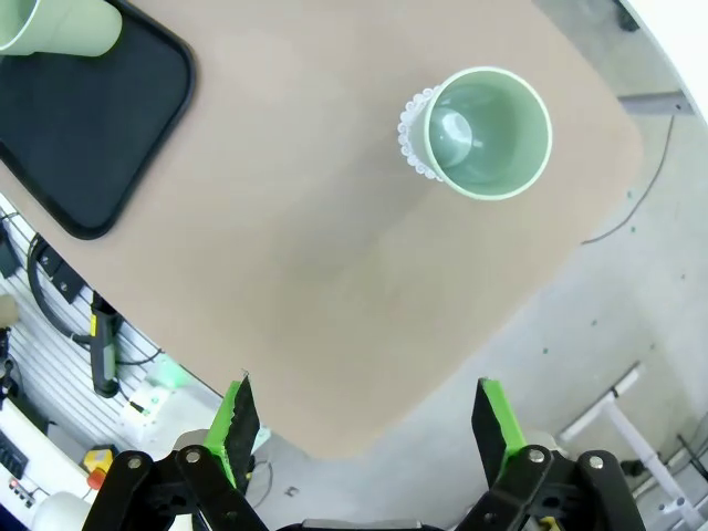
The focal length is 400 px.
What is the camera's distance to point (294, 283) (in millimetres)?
434

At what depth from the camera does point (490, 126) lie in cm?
32.8

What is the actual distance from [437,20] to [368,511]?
77.86 inches

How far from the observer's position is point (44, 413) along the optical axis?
69.2 cm

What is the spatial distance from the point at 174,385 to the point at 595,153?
2.346 feet

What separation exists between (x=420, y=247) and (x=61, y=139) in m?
0.454

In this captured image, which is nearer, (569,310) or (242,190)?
(242,190)

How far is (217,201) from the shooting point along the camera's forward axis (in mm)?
407

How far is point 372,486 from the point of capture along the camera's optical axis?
1.680 m

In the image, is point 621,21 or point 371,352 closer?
point 371,352

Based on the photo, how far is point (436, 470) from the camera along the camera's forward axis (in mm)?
1649

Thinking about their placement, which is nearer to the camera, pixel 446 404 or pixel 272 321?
pixel 272 321

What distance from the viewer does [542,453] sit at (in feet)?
0.298

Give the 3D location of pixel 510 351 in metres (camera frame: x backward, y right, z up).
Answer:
(-1.451, 0.589, -0.278)

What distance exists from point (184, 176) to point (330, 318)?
0.225 m

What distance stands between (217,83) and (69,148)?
210mm

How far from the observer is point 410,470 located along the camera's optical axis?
1647 millimetres

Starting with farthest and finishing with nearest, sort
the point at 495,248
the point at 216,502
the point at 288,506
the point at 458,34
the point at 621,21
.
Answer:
the point at 288,506
the point at 621,21
the point at 495,248
the point at 458,34
the point at 216,502

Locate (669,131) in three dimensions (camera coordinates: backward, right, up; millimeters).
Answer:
(-1169, 1242, 586)

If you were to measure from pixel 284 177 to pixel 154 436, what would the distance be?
43.7 centimetres

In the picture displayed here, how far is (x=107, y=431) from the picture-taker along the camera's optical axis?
691 millimetres

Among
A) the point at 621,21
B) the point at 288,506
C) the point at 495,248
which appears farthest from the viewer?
the point at 288,506

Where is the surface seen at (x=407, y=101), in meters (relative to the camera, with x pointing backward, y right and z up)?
(-0.375, 0.051, 0.178)
